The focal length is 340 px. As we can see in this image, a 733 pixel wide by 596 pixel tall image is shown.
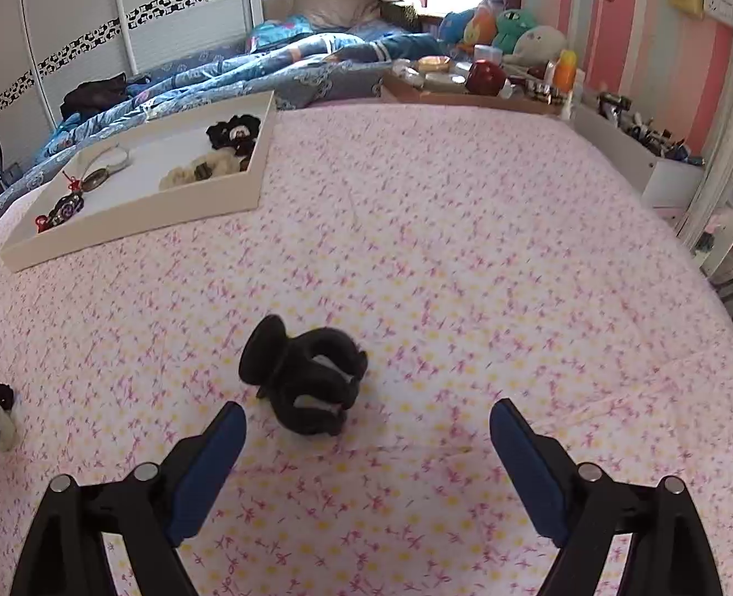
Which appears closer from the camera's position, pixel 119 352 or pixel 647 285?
pixel 119 352

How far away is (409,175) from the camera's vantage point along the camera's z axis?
28.0 centimetres

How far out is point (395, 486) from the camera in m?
0.13

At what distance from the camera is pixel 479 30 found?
883 mm

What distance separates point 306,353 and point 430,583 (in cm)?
11.0

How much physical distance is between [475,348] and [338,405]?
8.2cm

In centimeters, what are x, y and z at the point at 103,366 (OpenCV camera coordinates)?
(-16.6, 4.1, 16.3)

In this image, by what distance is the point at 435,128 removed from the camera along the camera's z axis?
1.148ft

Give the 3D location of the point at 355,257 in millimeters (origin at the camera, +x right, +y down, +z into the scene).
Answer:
(-7, -26, 215)

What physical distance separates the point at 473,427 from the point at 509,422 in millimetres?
54

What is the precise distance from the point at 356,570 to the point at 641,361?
197 millimetres

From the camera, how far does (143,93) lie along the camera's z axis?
43.94 inches

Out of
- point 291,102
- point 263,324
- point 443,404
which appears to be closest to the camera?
point 263,324

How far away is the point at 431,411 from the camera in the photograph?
0.15m

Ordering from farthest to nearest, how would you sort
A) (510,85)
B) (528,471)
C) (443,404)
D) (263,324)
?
(510,85) > (443,404) > (263,324) > (528,471)

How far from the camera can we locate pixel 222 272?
0.21m

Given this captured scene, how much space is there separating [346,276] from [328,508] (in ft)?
0.43

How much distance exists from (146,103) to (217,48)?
1080 mm

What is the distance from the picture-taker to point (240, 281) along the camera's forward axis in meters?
0.20

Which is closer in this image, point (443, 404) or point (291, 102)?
point (443, 404)

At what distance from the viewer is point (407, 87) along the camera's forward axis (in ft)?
1.68

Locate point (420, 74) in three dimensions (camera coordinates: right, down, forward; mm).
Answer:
(94, -390, 493)
